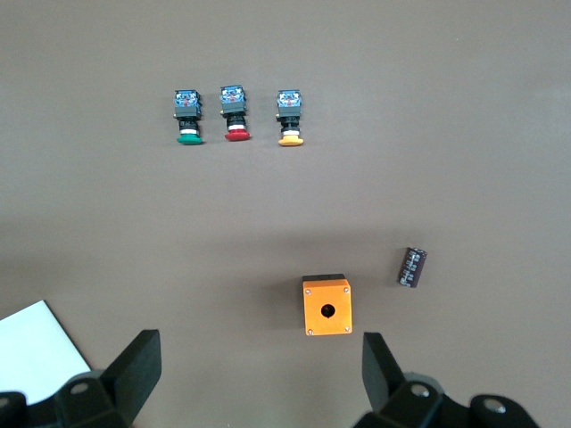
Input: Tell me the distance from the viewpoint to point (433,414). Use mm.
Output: 96 mm.
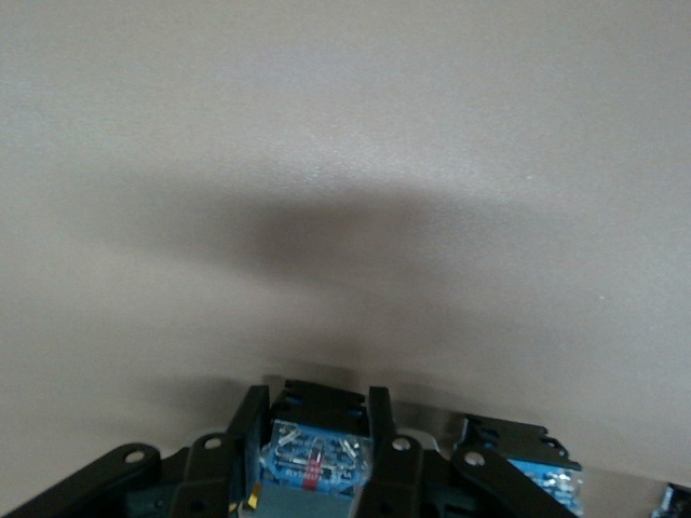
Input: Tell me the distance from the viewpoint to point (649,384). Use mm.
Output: 162 mm.
